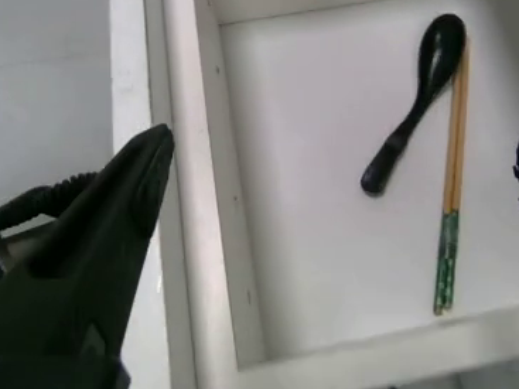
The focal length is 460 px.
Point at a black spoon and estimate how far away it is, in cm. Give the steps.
Position in the image: (443, 37)
Endpoints: (378, 194), (456, 16)
Span in pixels = √((456 − 378)² + (194 − 16)²) = 194 px
Real span ≈ 16.9 cm
Distance = focal length × real span ÷ span in pixels = 460 × 16.9 ÷ 194 = 40.1 cm
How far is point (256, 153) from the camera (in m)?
0.392
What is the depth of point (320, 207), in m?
0.374
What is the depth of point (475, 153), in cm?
38.2
